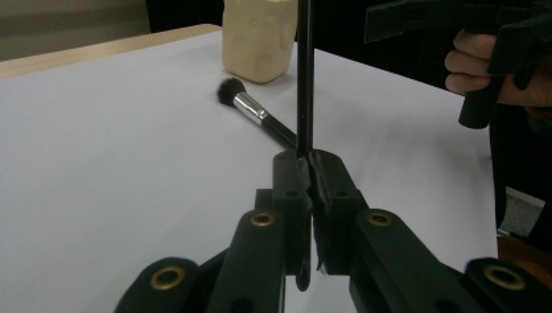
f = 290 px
Under 48 cm from the camera, the point at (x=244, y=197)?
[A] No
[B] Yes
Answer:
[B] Yes
For the point at (x=182, y=71) and the point at (x=447, y=151), which is farther from the camera?
[A] the point at (x=182, y=71)
[B] the point at (x=447, y=151)
Answer:
[A] the point at (x=182, y=71)
What's the as-the-crow-flies distance from the point at (x=23, y=149) to the point at (x=184, y=57)?
[A] 25.4 cm
[B] 13.7 cm
Answer:
[A] 25.4 cm
Let me know the depth of the point at (x=86, y=114).
[A] 9.4 cm
[B] 13.7 cm
[C] 19.8 cm
[D] 28.7 cm
Answer:
[D] 28.7 cm
Using depth, how far is the point at (x=425, y=190) from the point at (x=86, y=114)?
[A] 57.5 cm
[B] 34.4 cm
Answer:
[B] 34.4 cm
The point at (x=184, y=57) closer than 69 cm to the lens?
[A] Yes
[B] No
Answer:
[A] Yes
For this image, determine the depth of the point at (x=425, y=190).
[A] 127.0 cm
[B] 27.5 cm
[C] 12.8 cm
[D] 59.1 cm
Answer:
[B] 27.5 cm
Give me the range from the camera to the point at (x=23, y=149).
[A] 10.0 cm
[B] 23.6 cm
[C] 15.4 cm
Answer:
[B] 23.6 cm
